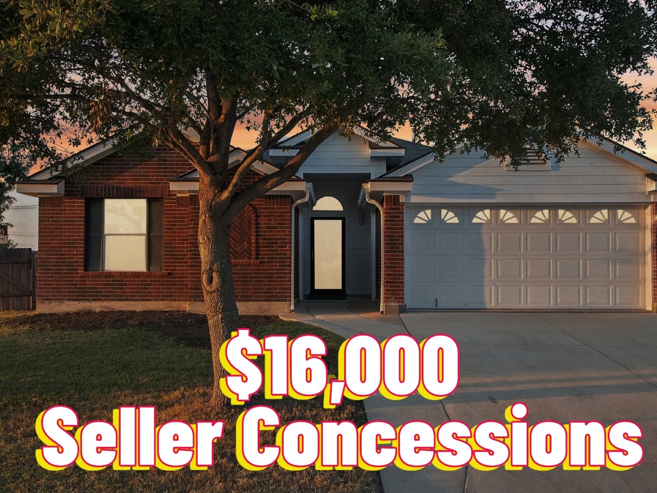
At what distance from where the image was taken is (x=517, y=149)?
8527 millimetres

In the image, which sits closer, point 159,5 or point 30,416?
point 159,5

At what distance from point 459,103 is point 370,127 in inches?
42.1

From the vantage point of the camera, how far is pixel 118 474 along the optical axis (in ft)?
18.9

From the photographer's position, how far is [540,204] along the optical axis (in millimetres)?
14524

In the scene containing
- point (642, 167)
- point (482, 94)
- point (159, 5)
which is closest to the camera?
point (159, 5)

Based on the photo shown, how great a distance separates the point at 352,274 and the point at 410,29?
12.9 metres

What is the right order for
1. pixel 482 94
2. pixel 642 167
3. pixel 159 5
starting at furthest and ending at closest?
pixel 642 167 > pixel 482 94 > pixel 159 5

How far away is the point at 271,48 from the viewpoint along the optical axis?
5621mm

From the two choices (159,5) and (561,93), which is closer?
(159,5)

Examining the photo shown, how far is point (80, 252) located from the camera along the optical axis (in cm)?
1524

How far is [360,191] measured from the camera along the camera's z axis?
18.3m

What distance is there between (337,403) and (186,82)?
369 cm

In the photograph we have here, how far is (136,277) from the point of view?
15.1m

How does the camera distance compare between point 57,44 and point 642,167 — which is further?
point 642,167

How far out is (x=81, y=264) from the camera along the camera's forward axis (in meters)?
15.2

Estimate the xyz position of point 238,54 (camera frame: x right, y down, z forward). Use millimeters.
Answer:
(-720, -1542, 5618)

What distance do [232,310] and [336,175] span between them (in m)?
9.47

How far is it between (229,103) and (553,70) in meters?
3.60

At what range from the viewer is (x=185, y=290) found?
14.9 m

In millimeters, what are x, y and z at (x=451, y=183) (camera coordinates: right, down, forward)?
(2557, -1302, 14461)

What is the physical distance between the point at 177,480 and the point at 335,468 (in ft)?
4.27

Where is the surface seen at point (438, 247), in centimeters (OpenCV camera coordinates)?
(233, 2, 1468)
